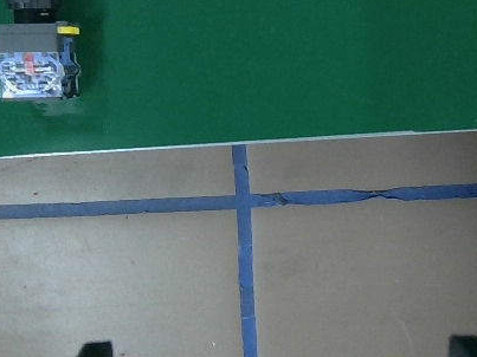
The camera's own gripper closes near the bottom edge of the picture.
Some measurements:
my fingertips and the green conveyor, less than 30 centimeters apart? Return JSON.
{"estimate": true}

